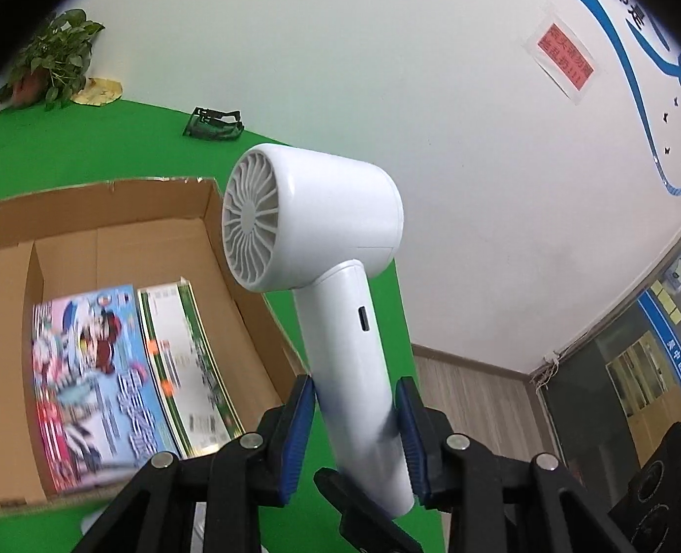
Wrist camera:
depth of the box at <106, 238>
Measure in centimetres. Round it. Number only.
34
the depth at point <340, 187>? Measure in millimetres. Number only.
98
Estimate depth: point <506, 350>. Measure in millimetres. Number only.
1658
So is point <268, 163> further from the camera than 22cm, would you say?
No
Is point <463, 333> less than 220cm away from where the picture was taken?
Yes
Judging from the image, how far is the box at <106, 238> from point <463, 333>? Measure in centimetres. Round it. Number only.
159
